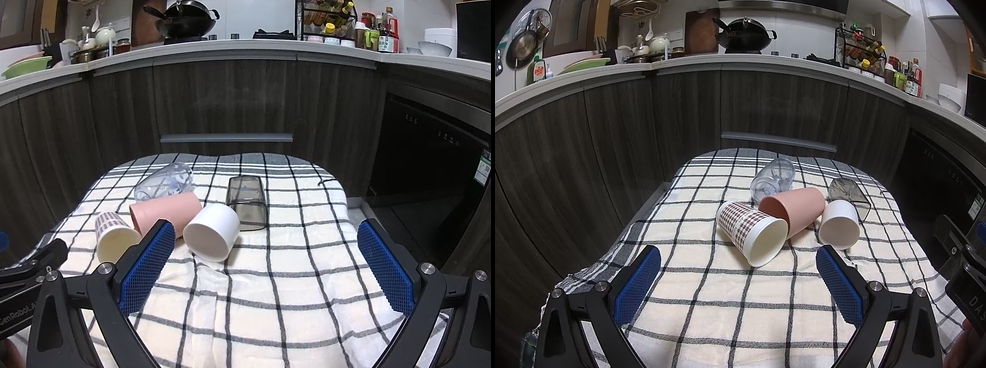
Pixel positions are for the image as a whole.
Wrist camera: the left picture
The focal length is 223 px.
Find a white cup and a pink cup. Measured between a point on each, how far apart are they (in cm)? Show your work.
White cup: at (213, 236), depth ≈ 26.4 cm
Pink cup: at (169, 211), depth ≈ 29.3 cm
Gap across the image ≈ 7.5 cm
Depth gap = 29.3 - 26.4 = 2.9 cm
Distance = √(gap across the image² + depth gap²) = √(7.5² + 2.9²) = 8.0 cm
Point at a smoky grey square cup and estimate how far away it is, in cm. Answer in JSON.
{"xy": [247, 201], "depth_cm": 41.8}
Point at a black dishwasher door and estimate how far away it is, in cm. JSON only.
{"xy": [436, 163], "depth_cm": 55.6}
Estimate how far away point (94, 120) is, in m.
0.860
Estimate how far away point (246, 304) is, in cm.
22.3
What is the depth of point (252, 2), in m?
1.168
